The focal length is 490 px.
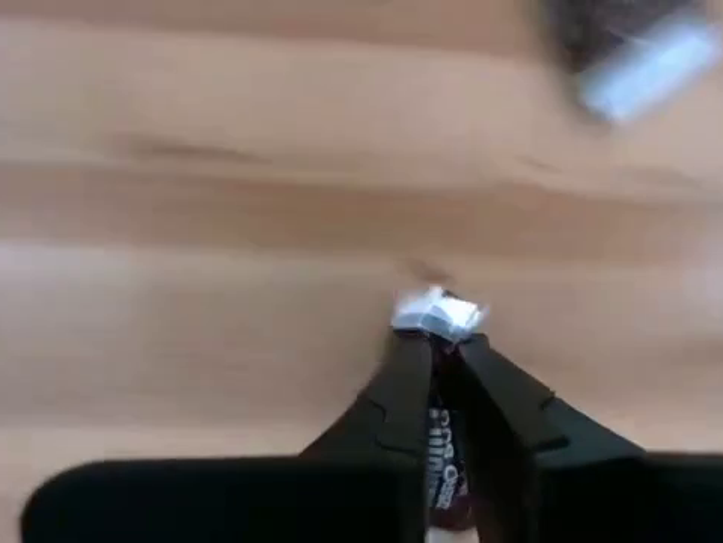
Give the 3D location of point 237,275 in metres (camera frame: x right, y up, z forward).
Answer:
(-0.027, -0.001, 0.111)

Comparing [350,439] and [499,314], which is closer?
[350,439]

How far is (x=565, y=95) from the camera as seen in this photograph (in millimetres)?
103

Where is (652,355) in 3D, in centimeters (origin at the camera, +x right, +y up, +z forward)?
(7.4, -2.1, 11.8)

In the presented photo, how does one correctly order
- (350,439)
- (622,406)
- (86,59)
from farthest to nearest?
(622,406) → (86,59) → (350,439)

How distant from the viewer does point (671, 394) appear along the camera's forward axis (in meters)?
0.120

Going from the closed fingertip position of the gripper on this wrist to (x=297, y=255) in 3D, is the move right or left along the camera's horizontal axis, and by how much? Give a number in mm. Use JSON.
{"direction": "left", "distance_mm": 34}

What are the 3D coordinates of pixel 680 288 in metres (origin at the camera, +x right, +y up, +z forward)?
(0.078, -0.004, 0.114)

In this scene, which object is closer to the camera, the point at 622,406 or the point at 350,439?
the point at 350,439

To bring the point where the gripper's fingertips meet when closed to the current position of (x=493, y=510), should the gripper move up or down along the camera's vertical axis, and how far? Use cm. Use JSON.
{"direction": "down", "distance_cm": 1.9}

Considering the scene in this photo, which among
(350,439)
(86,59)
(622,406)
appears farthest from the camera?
(622,406)

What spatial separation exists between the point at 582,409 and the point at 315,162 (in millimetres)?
90

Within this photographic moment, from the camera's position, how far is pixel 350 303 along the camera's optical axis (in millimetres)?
113

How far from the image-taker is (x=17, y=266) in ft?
0.360

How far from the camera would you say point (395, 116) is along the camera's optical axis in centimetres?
10.4

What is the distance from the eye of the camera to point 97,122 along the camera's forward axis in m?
0.103

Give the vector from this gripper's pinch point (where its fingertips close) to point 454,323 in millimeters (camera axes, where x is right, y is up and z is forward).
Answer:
(2, 7, 3)

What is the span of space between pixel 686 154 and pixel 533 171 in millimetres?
36

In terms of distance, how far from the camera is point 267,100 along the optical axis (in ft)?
0.336

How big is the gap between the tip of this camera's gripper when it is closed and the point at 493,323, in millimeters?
15

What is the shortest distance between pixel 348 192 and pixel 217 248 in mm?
31

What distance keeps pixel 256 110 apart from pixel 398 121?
0.097 ft

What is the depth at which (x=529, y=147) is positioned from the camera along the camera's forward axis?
105mm

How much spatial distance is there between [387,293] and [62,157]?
73mm

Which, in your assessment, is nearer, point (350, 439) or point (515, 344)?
point (350, 439)

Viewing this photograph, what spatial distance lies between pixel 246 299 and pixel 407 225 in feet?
0.131

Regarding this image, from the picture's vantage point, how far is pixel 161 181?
0.106 m
